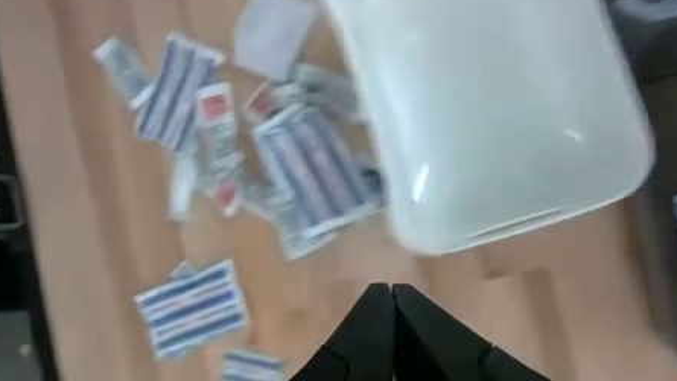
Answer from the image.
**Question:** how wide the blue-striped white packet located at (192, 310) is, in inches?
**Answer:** 2.0

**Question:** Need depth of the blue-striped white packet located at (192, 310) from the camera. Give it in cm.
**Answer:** 39.0

